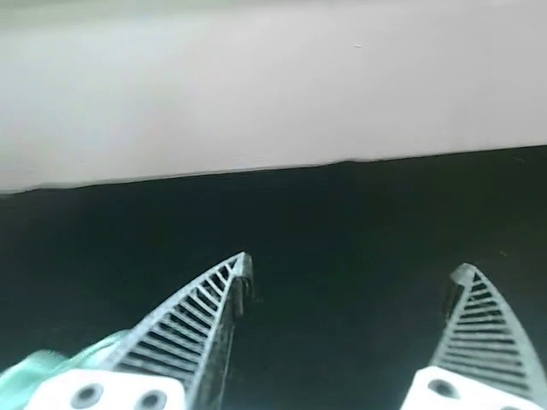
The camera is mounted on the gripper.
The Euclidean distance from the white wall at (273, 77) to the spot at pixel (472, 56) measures 0.21m.
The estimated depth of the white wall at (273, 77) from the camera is 0.41m.
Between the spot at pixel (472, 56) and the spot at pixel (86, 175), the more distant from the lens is the spot at pixel (86, 175).
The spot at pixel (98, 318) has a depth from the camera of 0.40m.
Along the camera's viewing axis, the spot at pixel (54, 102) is 0.43m out.
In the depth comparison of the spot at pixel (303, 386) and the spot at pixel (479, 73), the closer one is the spot at pixel (303, 386).
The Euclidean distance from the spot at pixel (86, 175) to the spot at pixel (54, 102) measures 0.12m.
